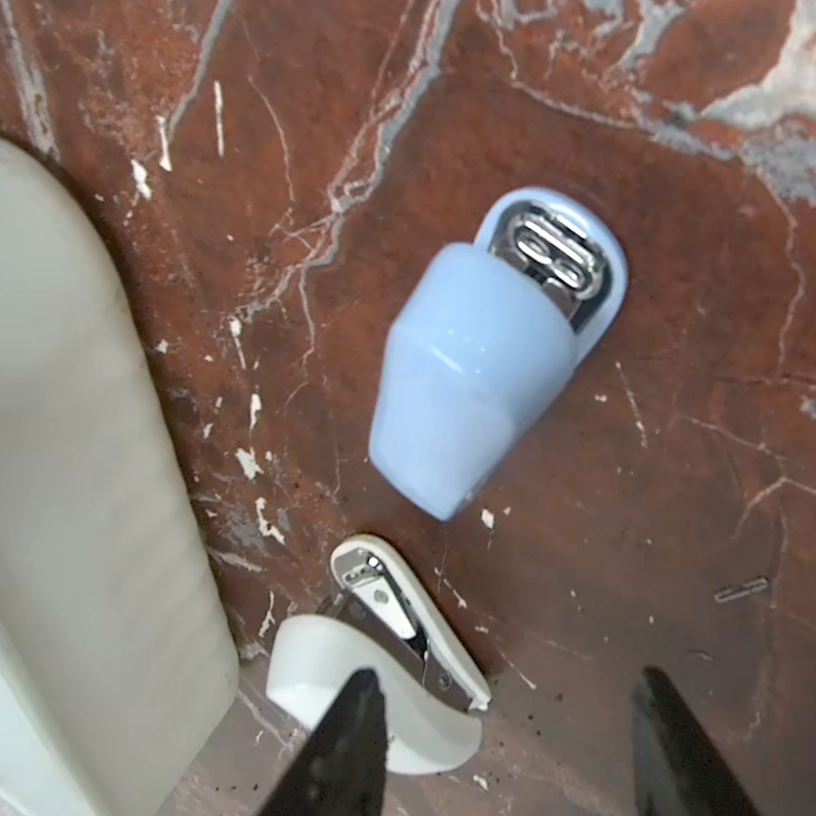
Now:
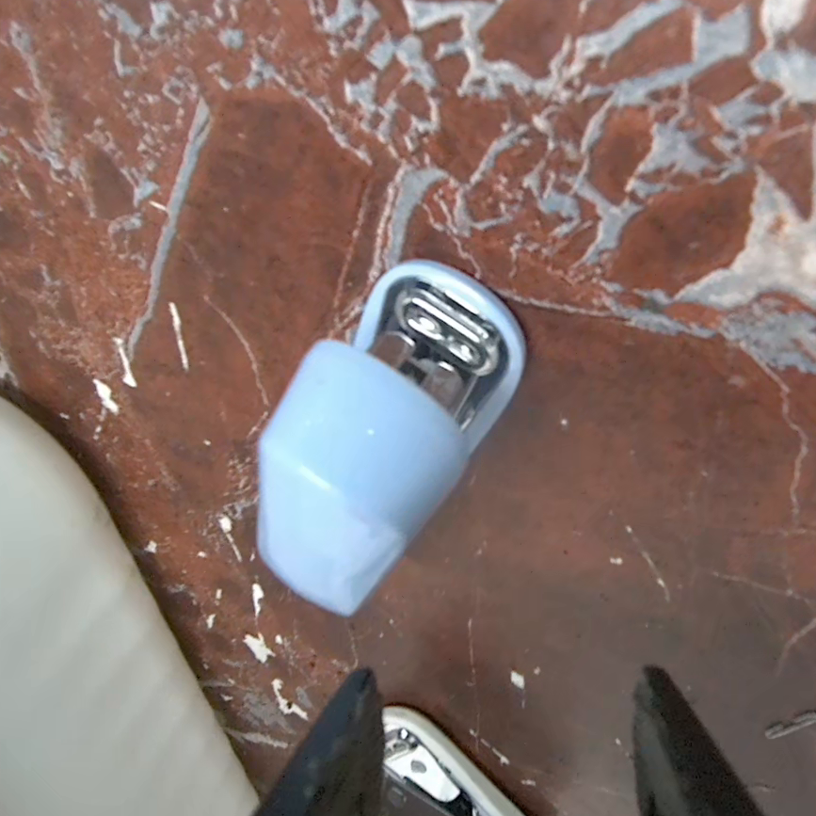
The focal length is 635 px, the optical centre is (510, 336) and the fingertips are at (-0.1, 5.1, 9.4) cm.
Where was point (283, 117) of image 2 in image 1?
out of view
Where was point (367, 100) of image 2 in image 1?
out of view
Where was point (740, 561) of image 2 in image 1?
[719, 409]
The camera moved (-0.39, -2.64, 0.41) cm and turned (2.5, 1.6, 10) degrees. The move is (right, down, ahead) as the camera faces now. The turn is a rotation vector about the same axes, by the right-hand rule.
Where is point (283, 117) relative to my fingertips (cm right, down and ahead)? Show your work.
Same point in image 1: out of view, so can't triangulate
Depth by eye: about 10.2 cm
Right of the camera: about -3.6 cm
Down from the camera: about -3.3 cm
Offset = (right, down, depth) - fingertips = (-3.6, -3.3, 10.2) - (-0.1, 5.1, 9.4) = (-3.5, -8.4, 0.8) cm
Is that point where the fingertips would close? no
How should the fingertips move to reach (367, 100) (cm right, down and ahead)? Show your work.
Same point in image 1: out of view, so can't triangulate
Depth by eye: about 9.7 cm
Right of the camera: about -2.2 cm
Down from the camera: about -3.4 cm
Offset = (right, down, depth) - fingertips = (-2.2, -3.4, 9.7) - (-0.1, 5.1, 9.4) = (-2.1, -8.5, 0.3) cm
Is that point where the fingertips would close? no
